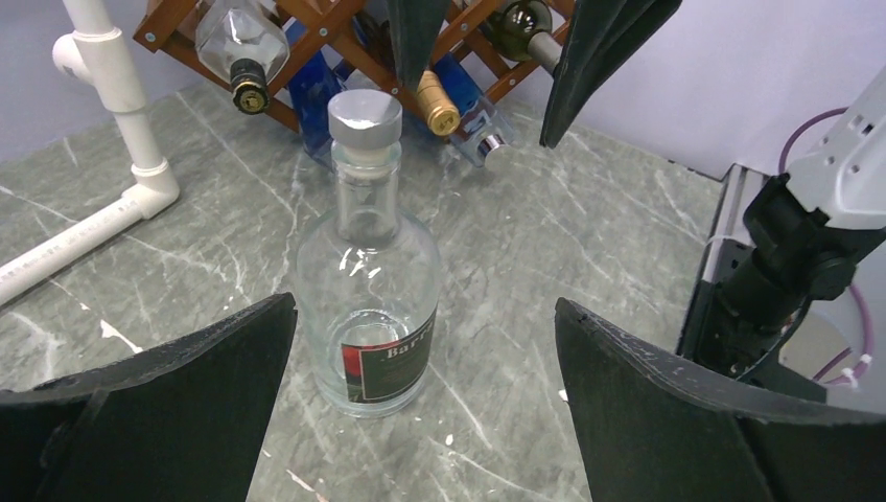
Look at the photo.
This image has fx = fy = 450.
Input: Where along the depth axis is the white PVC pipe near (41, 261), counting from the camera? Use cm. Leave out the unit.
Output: 38.5
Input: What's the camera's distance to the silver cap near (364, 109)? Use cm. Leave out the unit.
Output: 19.9
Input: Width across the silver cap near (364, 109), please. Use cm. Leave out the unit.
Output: 3.2
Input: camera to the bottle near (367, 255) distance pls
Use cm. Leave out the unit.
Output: 24.8
